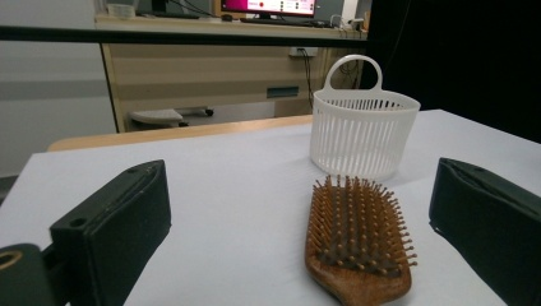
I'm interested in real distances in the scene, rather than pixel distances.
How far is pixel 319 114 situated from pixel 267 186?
10.8cm

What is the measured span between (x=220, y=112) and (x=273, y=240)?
2.016 meters

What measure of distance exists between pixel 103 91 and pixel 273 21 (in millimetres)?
1057

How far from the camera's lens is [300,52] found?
1570 mm

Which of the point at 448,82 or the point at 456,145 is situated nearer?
the point at 456,145

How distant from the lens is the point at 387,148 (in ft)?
1.093

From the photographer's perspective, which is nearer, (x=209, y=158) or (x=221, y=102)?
(x=209, y=158)

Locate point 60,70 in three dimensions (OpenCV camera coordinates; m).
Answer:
(-0.854, -0.335, 1.116)

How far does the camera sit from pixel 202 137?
17.31 inches

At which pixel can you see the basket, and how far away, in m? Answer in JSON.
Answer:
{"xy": [363, 125], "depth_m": 0.313}

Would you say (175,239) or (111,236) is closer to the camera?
(111,236)

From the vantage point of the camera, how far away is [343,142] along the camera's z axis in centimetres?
32.9

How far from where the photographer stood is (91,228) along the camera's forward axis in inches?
2.22

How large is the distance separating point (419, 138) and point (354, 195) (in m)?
0.293

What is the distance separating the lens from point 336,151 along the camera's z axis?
0.339m

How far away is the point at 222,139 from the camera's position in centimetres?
43.8

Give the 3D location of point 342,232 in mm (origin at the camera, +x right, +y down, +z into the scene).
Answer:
(59, 66, 228)

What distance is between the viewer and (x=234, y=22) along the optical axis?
1519 mm
